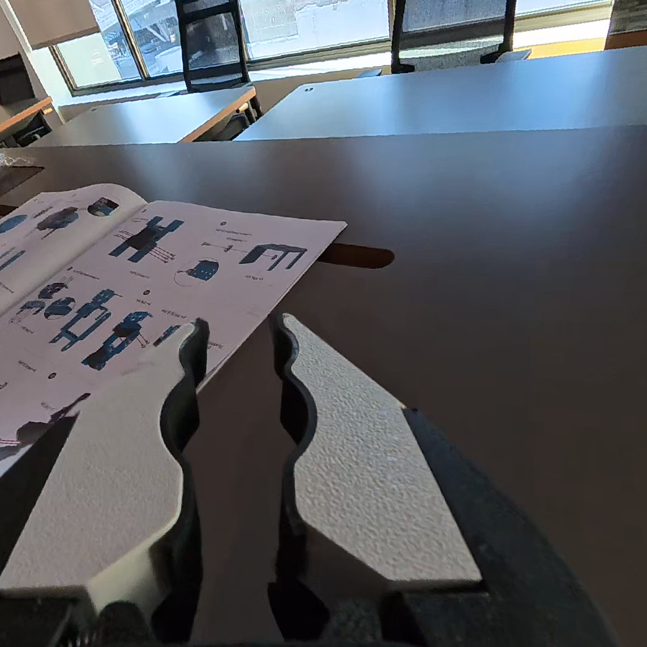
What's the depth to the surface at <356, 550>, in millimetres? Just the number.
67
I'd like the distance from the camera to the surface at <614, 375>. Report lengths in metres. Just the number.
0.200
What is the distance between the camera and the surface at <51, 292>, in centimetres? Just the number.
32.2
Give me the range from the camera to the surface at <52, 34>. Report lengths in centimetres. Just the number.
427.6
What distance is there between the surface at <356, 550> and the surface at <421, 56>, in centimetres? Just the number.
235.1
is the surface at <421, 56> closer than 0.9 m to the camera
No.
